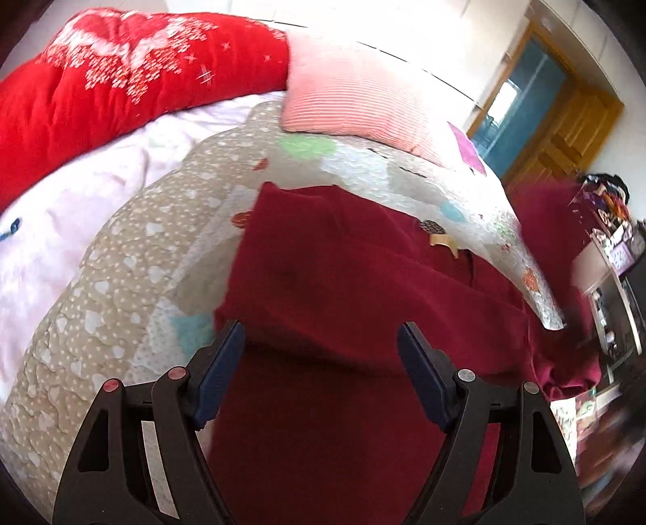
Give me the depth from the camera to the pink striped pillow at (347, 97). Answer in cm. 34.0 cm
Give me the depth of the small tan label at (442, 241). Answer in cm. 29.4 cm
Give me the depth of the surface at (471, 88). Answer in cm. 131.5 cm
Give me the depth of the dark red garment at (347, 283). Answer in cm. 20.0 cm
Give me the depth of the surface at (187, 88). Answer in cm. 27.8 cm
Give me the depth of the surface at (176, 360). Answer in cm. 13.7 cm
